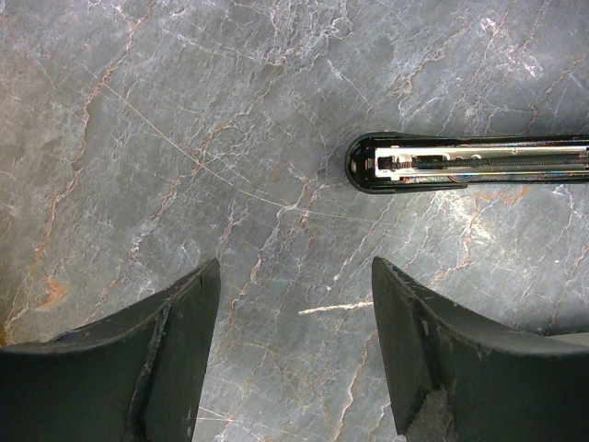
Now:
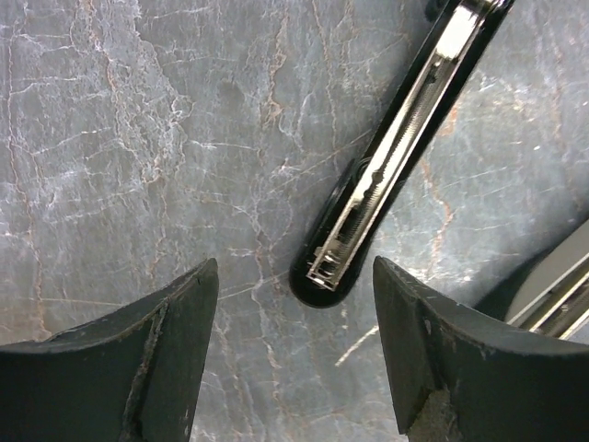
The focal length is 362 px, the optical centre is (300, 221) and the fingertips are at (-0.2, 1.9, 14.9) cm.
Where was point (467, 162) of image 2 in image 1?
[506, 235]
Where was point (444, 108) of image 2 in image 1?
[524, 179]
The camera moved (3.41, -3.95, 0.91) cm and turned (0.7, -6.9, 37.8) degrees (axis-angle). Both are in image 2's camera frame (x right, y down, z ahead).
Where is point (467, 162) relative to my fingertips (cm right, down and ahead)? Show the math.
Same point in image 1: (506, 235)
Lens distortion: small
Corrected for the turn = (506, 235) rotated by (-0.7, 6.9, -37.8) degrees = (528, 87)
Parallax in y = 87 - 162 = -75 px
Pixels from centre = 87 - 221 = -134 px
Depth = (focal length * move down - pixels from centre * move ahead) / parallax = (362 * (-3.95) - (-134) * 0.91) / (-75) = (-1429.9 - (-121.94)) / (-75) = -1307.96 / (-75) = 17.4 cm
Right of the camera = (x - centre x) * depth / focal length = (467 - 300) * 17.4 / 362 = 8.0 cm
Down from the camera = (y - centre y) * depth / focal length = (162 - 221) * 17.4 / 362 = -2.8 cm
Offset = (right, down, depth) - fingertips = (8.0, -2.8, 17.4) - (-0.2, 1.9, 14.9) = (8.2, -4.7, 2.5) cm
Between the fingers? no
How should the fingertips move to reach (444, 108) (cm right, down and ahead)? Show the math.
Same point in image 1: (524, 179)
Lens distortion: small
Corrected for the turn = (524, 179) rotated by (-0.7, 6.9, -37.8) degrees = (506, 28)
Parallax in y = 28 - 108 = -80 px
Pixels from centre = 28 - 221 = -193 px
Depth = (focal length * move down - pixels from centre * move ahead) / parallax = (362 * (-3.95) - (-193) * 0.91) / (-80) = (-1429.9 - (-175.63)) / (-80) = -1254.27 / (-80) = 15.7 cm
Right of the camera = (x - centre x) * depth / focal length = (444 - 300) * 15.7 / 362 = 6.2 cm
Down from the camera = (y - centre y) * depth / focal length = (108 - 221) * 15.7 / 362 = -4.9 cm
Offset = (right, down, depth) - fingertips = (6.2, -4.9, 15.7) - (-0.2, 1.9, 14.9) = (6.4, -6.8, 0.8) cm
Between the fingers? no
